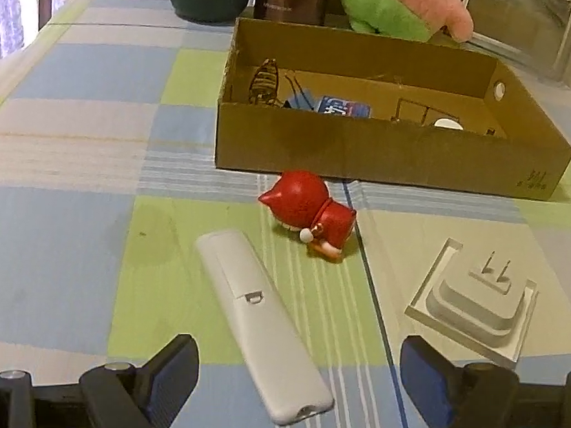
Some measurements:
<question>If this photo were printed and then turned round through a full circle, which side would the cardboard box at (509, 150) be on, right or left?</question>
<answer>Right</answer>
<question>If you convert top-origin pixel y to y-up coordinates using y' = height - y, which has the smaller y', the red figurine or the white remote?</question>
<answer>The white remote</answer>
